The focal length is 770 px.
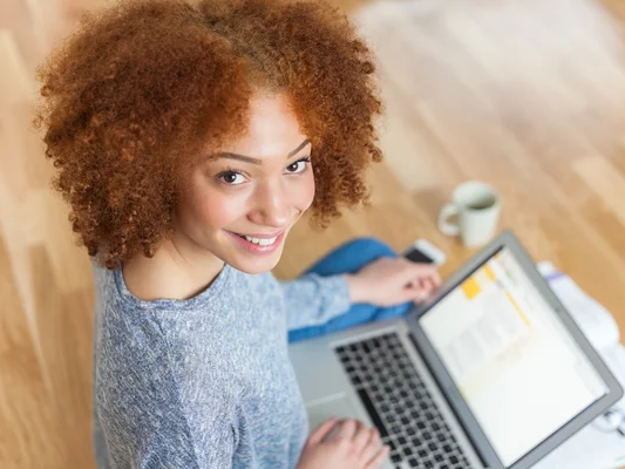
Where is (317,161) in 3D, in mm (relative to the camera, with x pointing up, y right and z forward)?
(86, 6, 908)

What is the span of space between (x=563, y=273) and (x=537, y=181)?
12.1 inches

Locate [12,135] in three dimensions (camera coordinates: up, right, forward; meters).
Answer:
(0.24, -0.72, 1.85)

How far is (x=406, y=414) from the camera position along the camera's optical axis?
1141 mm

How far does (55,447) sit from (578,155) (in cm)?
122

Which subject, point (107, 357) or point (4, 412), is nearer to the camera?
point (107, 357)

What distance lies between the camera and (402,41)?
6.68ft

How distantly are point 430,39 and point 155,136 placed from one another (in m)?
1.48

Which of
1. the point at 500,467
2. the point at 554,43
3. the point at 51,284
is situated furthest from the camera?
the point at 554,43

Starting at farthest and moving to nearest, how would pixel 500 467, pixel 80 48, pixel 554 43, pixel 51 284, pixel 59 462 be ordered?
pixel 554 43 > pixel 51 284 > pixel 59 462 > pixel 500 467 > pixel 80 48

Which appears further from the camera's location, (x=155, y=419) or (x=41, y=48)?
(x=41, y=48)

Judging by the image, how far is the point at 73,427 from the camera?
4.50 ft

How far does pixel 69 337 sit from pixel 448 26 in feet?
4.16

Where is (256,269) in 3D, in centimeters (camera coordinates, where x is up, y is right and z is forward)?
(-4, -6, 79)

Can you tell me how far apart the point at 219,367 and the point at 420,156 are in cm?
104

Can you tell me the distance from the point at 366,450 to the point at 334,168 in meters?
0.39

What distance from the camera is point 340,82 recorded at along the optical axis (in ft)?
2.53

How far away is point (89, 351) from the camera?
1469 mm

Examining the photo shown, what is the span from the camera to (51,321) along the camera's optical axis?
151cm

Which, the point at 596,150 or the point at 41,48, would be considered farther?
the point at 41,48

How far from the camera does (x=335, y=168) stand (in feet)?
3.02

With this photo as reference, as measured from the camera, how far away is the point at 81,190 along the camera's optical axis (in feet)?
2.50

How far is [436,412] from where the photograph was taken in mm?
1142
